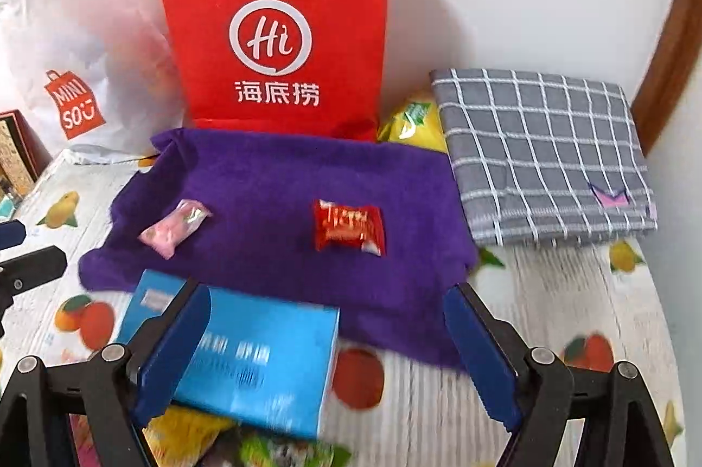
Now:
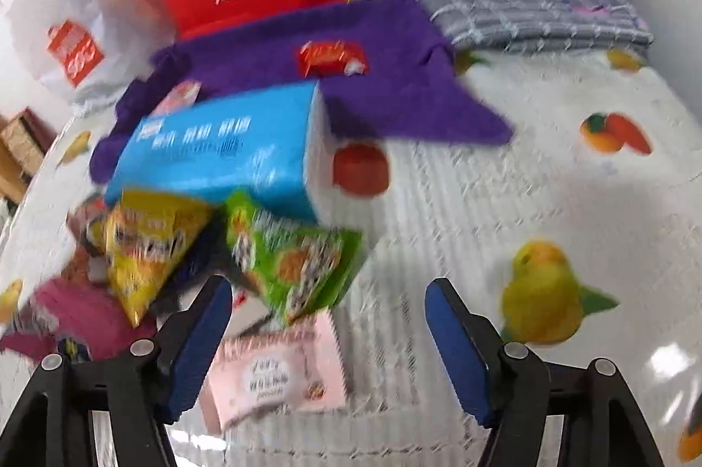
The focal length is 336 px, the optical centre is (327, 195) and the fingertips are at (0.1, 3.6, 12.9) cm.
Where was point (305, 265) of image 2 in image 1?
out of view
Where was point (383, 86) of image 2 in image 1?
[396, 281]
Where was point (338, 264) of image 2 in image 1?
out of view
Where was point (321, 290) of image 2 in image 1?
out of view
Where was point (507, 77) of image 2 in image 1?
[513, 282]
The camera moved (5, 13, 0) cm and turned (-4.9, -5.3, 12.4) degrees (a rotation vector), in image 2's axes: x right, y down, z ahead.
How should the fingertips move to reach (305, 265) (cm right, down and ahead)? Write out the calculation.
Same point in image 1: out of view, so can't triangulate
Estimated depth: about 16.0 cm
Right of the camera = (x - centre x) * depth / focal length = (305 - 327) * 16.0 / 336 = -1.0 cm
Down from the camera = (y - centre y) * depth / focal length = (265 - 195) * 16.0 / 336 = 3.3 cm
Offset = (right, down, depth) - fingertips = (-1.0, 3.3, 16.0) - (0.1, 3.6, 12.9) = (-1.1, -0.3, 3.1) cm
Would the fingertips close on that exact spot? no
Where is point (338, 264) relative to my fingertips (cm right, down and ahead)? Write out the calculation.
Same point in image 1: out of view, so can't triangulate
Estimated depth: about 18.2 cm
Right of the camera = (x - centre x) * depth / focal length = (338 - 327) * 18.2 / 336 = 0.6 cm
Down from the camera = (y - centre y) * depth / focal length = (264 - 195) * 18.2 / 336 = 3.7 cm
Offset = (right, down, depth) - fingertips = (0.6, 3.7, 18.2) - (0.1, 3.6, 12.9) = (0.5, 0.1, 5.3) cm
Would the fingertips close on that exact spot? no
